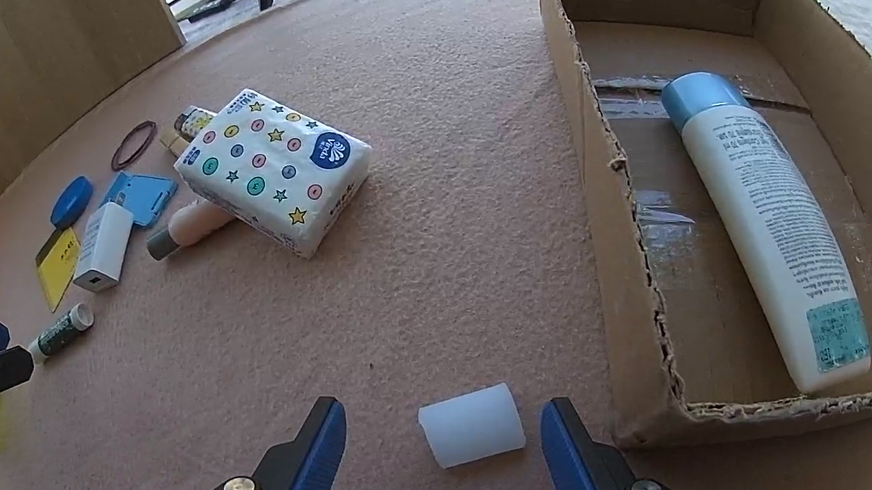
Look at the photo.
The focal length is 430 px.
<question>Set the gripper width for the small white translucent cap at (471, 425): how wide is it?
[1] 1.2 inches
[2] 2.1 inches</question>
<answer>[1] 1.2 inches</answer>
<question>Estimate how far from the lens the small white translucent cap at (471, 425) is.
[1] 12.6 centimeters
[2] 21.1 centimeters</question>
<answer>[1] 12.6 centimeters</answer>
